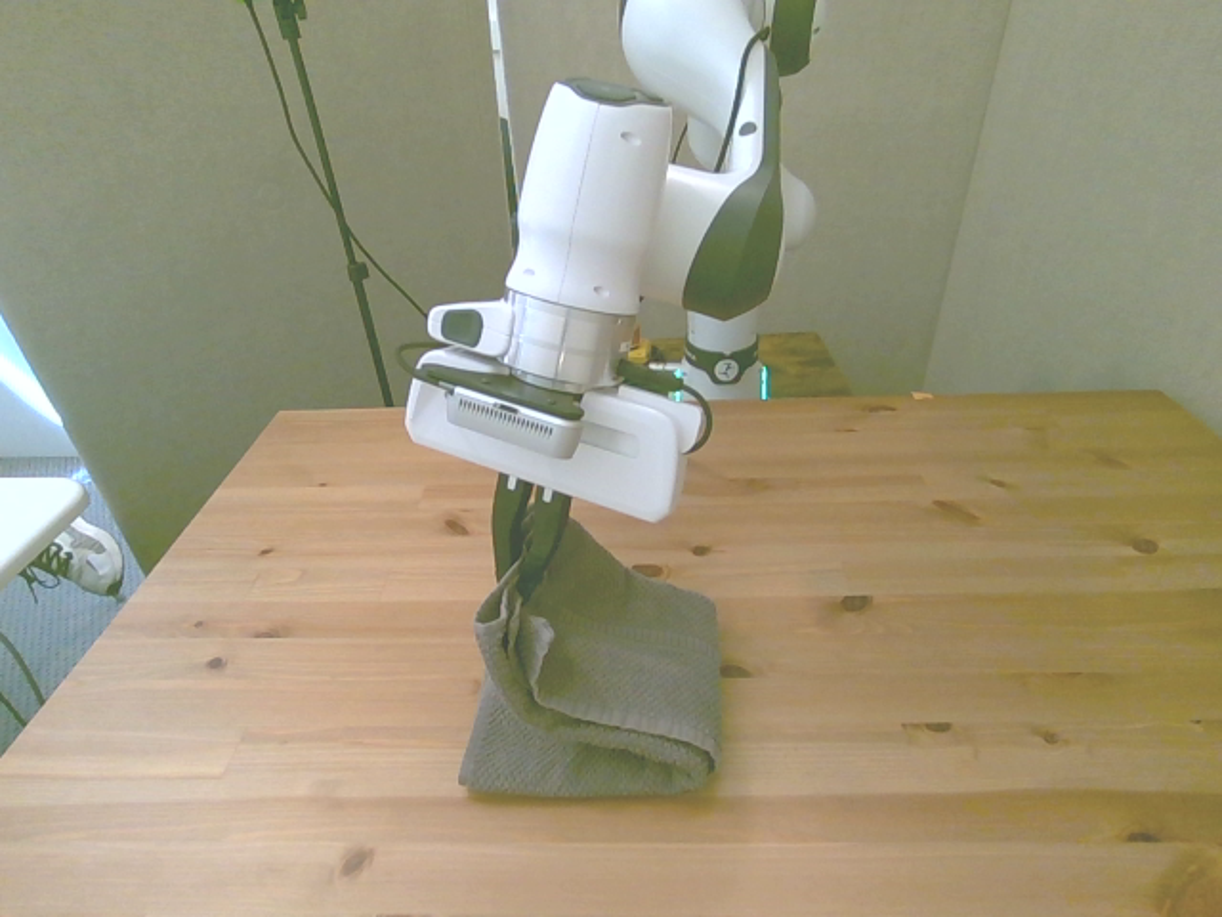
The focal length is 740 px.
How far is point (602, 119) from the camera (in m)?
0.416
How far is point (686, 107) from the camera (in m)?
0.642
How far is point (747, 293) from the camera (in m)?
0.517
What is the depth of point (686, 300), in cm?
53.2
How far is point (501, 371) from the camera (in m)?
0.493
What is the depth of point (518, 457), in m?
0.506
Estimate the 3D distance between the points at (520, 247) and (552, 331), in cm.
5.8
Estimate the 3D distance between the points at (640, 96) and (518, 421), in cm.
21.2
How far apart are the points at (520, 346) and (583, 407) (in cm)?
5.7
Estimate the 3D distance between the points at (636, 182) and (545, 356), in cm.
11.4
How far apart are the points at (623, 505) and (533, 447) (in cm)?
7.2
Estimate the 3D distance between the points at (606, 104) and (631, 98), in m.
0.016
